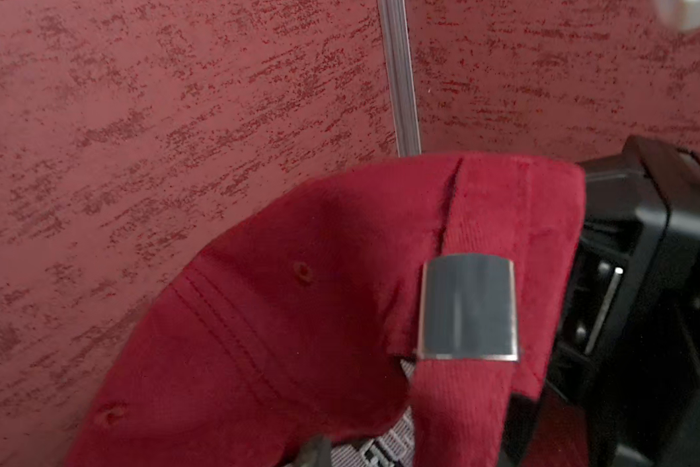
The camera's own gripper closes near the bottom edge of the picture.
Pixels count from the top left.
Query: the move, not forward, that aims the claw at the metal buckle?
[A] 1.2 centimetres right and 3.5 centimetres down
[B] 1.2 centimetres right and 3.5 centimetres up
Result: [B] 1.2 centimetres right and 3.5 centimetres up
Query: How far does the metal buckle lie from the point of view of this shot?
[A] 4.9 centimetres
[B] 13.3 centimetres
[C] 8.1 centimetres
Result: [C] 8.1 centimetres
